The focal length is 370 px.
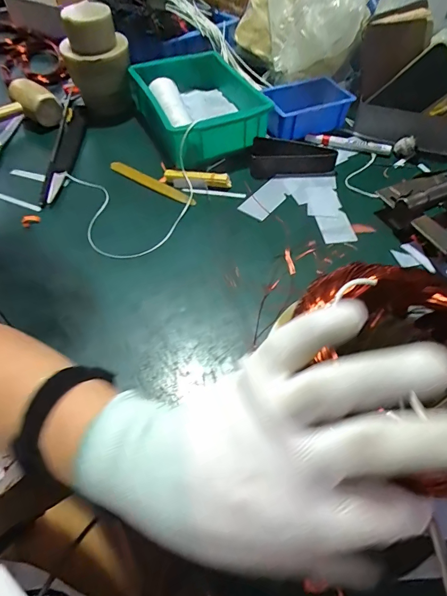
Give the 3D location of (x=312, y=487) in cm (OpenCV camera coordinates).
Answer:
(3.6, 7.6, 14.7)

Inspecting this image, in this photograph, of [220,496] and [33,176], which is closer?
[220,496]

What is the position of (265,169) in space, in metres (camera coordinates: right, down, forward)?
(0.065, -0.199, 0.567)

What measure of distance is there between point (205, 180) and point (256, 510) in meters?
0.477

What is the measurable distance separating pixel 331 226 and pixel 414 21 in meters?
0.301

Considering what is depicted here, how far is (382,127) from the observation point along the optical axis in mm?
629

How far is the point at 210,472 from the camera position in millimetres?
167

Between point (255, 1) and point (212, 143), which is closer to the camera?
point (212, 143)

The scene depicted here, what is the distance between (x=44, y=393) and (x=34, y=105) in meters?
0.566

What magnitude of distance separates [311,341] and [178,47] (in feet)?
2.333

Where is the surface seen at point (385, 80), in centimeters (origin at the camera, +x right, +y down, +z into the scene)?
(25.1, -33.6, 56.6)

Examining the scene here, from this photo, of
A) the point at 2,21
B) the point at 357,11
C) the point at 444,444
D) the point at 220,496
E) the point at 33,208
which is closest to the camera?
the point at 444,444

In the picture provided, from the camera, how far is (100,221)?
511 mm

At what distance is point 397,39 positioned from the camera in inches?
20.77

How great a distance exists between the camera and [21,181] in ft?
1.832

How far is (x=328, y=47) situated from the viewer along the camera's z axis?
0.625 m

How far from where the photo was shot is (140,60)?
639 millimetres

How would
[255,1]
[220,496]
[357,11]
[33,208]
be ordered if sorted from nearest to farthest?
[220,496] → [33,208] → [357,11] → [255,1]

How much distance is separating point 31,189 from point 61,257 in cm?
15.7

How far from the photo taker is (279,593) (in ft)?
1.641

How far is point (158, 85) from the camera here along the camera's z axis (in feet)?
1.973

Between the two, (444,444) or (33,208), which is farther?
(33,208)

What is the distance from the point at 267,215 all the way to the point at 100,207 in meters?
0.240
